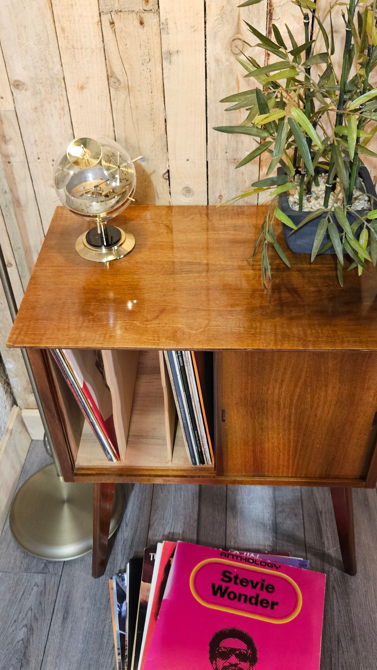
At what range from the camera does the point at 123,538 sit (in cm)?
169

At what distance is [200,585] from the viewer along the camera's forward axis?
1.52 meters

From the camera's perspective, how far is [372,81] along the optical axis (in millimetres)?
1249

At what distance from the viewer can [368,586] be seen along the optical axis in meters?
1.57

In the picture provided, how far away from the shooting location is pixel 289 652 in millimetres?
1417

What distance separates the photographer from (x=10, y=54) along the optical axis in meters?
1.27

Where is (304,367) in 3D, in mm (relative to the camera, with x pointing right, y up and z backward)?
(204, -58, -1138)

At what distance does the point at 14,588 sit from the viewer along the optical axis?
5.26 ft

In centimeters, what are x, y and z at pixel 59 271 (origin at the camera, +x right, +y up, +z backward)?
(-24, 12, -124)

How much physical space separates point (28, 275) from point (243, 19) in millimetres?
777

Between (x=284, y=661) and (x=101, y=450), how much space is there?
0.62 metres

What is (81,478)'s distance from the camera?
138 cm

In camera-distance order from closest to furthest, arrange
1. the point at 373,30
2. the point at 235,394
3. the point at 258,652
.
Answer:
the point at 373,30
the point at 235,394
the point at 258,652

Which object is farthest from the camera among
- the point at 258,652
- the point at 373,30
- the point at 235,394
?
the point at 258,652

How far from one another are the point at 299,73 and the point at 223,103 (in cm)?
22

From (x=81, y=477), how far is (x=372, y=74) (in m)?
0.99

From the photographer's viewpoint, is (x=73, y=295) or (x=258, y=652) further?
(x=258, y=652)

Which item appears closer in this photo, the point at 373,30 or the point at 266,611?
the point at 373,30

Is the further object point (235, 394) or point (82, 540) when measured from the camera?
point (82, 540)

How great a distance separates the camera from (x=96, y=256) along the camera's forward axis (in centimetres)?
125

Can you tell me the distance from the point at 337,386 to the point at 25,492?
1006mm

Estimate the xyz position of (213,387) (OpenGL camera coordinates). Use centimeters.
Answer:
(5, -10, -121)

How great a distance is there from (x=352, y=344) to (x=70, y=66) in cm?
76
